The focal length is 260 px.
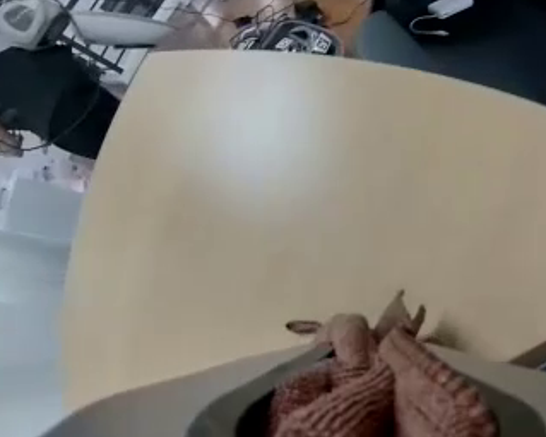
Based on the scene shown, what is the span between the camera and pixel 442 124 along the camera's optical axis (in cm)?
12.5

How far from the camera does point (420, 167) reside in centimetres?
13.0

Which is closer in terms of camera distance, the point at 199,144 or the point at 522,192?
the point at 522,192

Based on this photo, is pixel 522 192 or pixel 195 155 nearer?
pixel 522 192

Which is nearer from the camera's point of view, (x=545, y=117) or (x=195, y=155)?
(x=545, y=117)

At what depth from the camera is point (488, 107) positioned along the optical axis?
0.109m

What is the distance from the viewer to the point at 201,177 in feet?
0.804

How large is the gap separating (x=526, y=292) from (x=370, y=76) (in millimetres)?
168

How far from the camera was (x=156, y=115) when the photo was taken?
327 mm

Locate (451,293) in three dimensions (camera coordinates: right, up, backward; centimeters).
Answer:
(9.2, -4.1, -11.1)

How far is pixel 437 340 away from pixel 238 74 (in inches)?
10.69

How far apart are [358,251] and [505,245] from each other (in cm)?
8.4

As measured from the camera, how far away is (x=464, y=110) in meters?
0.117

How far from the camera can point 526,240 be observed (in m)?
0.091

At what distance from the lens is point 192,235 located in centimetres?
23.9

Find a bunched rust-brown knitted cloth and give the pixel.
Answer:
(384, 424)

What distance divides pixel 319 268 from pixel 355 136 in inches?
3.51

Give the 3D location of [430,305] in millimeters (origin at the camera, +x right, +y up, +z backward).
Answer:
(82, -48, -117)
